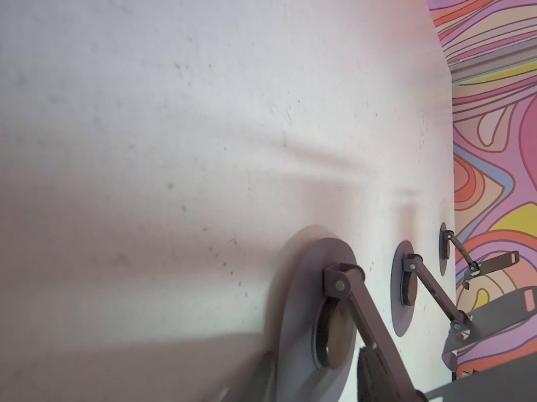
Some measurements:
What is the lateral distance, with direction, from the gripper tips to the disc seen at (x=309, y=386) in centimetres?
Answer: 0.1 cm to the right
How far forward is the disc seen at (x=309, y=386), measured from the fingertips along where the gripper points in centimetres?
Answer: 0.9 cm
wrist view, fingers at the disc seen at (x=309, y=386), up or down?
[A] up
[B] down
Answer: [B] down
